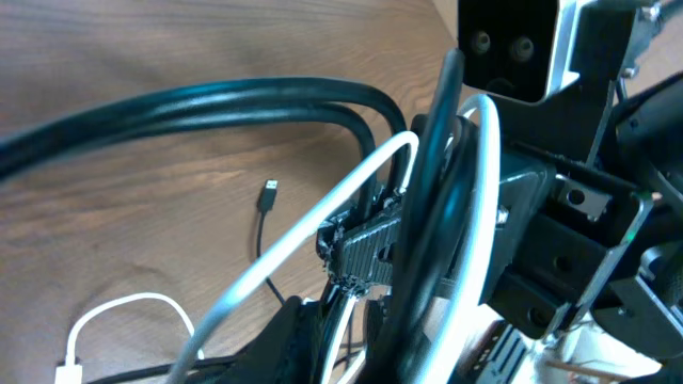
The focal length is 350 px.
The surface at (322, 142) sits 0.480 metres from the camera.
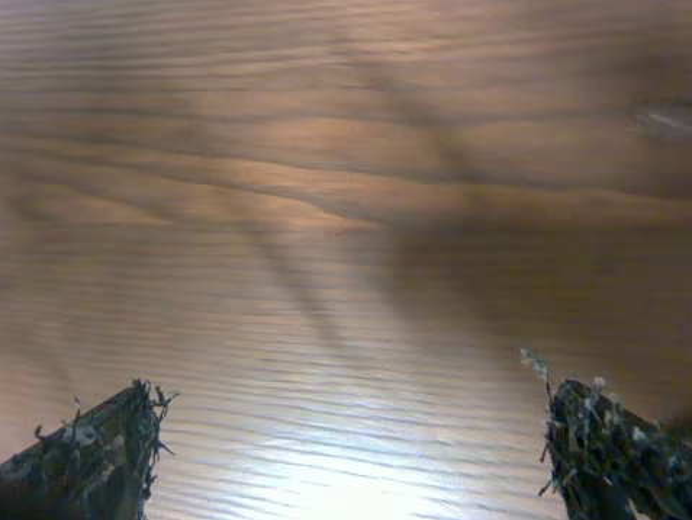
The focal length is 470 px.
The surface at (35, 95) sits 0.263 metres from the camera.
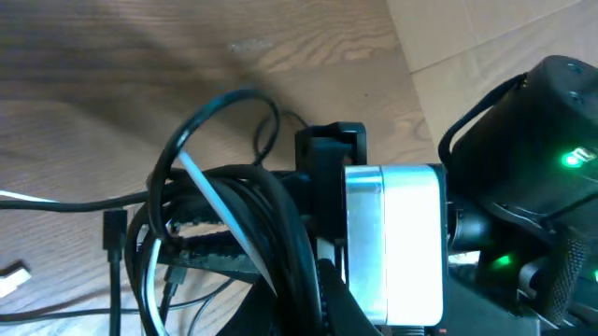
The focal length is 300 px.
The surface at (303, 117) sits 0.500 metres from the camera.
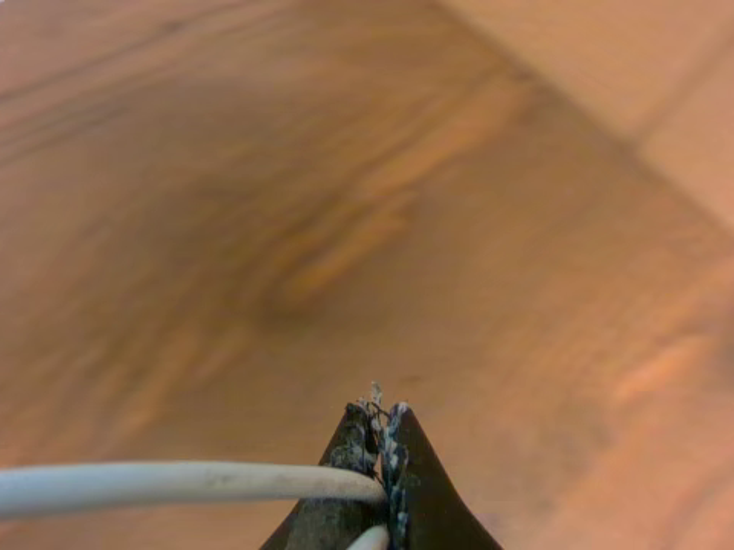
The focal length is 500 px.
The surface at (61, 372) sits 0.274 metres from the camera.
